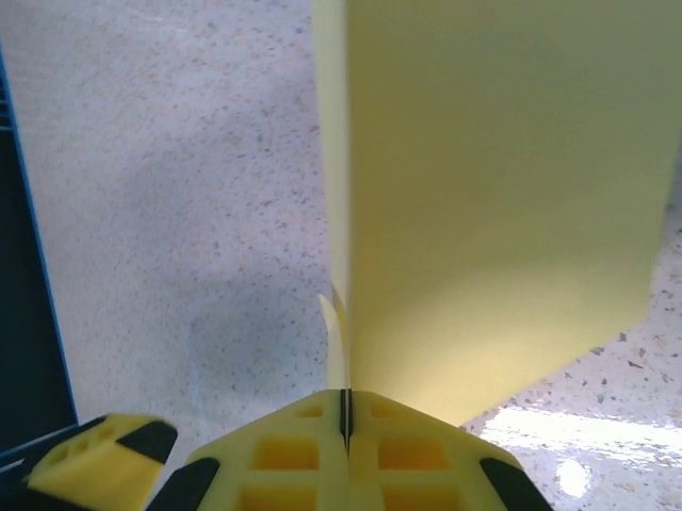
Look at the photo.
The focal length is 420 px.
Please report the distance between the lens and pixel (x=542, y=397). (Unit: cm) Reply in plain English. Pixel (x=542, y=397) sits about 16.6 centimeters away.
depth of pixel (x=230, y=443)
(Unit: cm) Reply in plain English. About 6.7 centimeters.
From the camera, how far is pixel (x=249, y=50)? (Unit: cm) Reply in plain English. Depth: 24.4 centimeters.
From this vantage point, how far off is pixel (x=278, y=75)? (Unit: cm) Reply in plain English. I'd say 23.2 centimeters.
Is pixel (x=454, y=183) located more distant from the camera compared to pixel (x=38, y=265)? Reply YES or NO. NO
How far is it from pixel (x=230, y=443) over to pixel (x=422, y=294)? (Unit: cm) Reply in plain English. Just about 11.9 centimeters.
How far is pixel (x=454, y=183) to pixel (x=249, y=50)? (Unit: cm) Reply in plain English. 15.9 centimeters or so.
